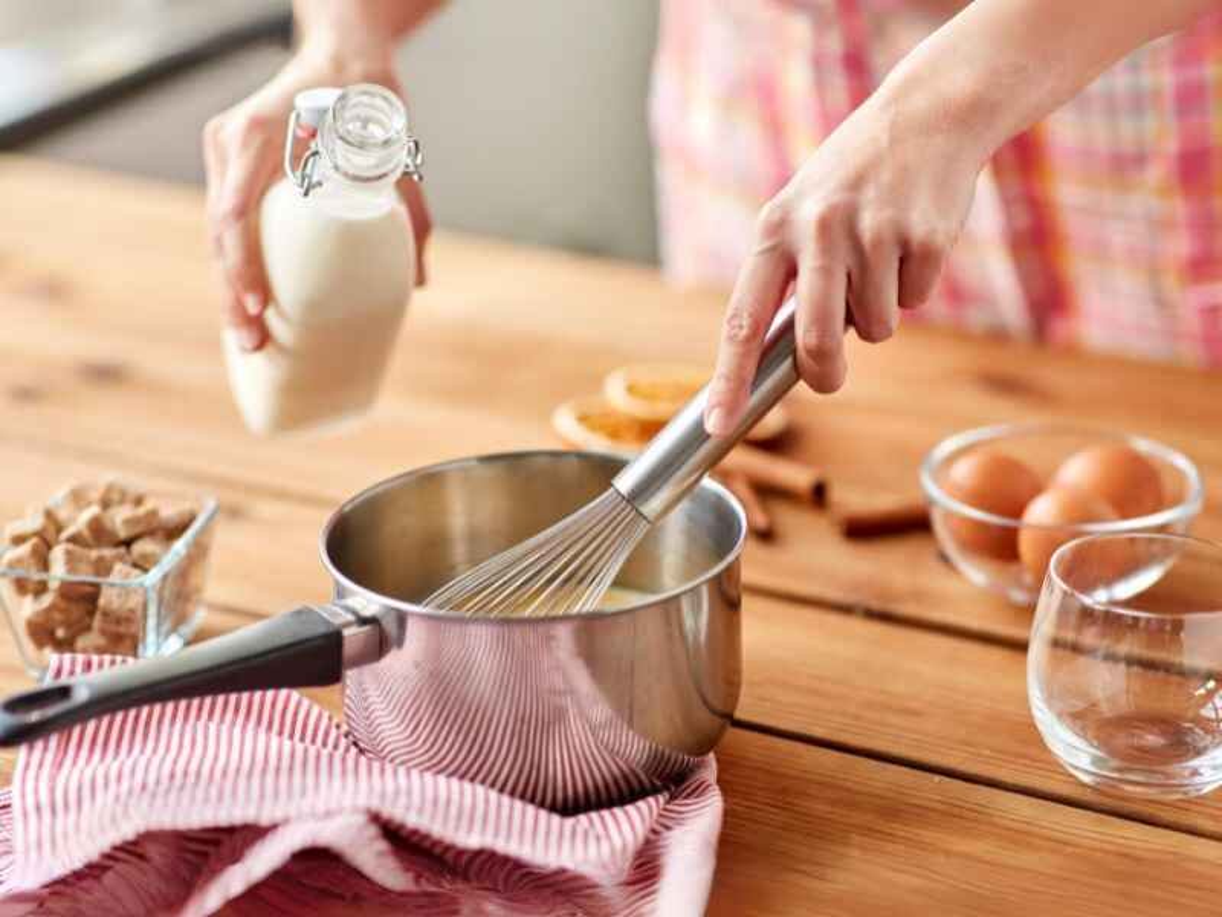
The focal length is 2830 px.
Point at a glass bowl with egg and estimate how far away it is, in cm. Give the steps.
Position in the image: (1050, 497)
Endpoints: (931, 509), (1202, 488)
Size in the image = sqrt((1202 - 931)**2 + (509 - 488)**2) = 272 px
True size ~ 12.5 cm
Distance from the camera = focal length * true size / size in the image = 2830 * 12.5 / 272 = 130.1 cm
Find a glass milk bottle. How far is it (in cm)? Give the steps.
Position in the image: (332, 265)
Endpoints: (295, 430), (365, 84)
Size in the image = sqrt((365 - 295)**2 + (430 - 84)**2) = 353 px
True size ~ 15.3 cm
Distance from the camera = focal length * true size / size in the image = 2830 * 15.3 / 353 = 122.7 cm
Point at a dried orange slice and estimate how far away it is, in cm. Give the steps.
Position in the image: (672, 395)
Endpoints: (604, 379), (788, 424)
Size in the image = sqrt((788 - 604)**2 + (424 - 379)**2) = 189 px
True size ~ 9.6 cm
Distance from the camera = focal length * true size / size in the image = 2830 * 9.6 / 189 = 143.7 cm
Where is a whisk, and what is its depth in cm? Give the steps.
Position in the image: (617, 511)
Endpoints: (474, 615), (792, 361)
Size in the image = sqrt((792 - 474)**2 + (615 - 361)**2) = 407 px
True size ~ 16.3 cm
Distance from the camera = focal length * true size / size in the image = 2830 * 16.3 / 407 = 113.3 cm
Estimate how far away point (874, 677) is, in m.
1.210
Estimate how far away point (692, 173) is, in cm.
185.1
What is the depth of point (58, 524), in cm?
120.5
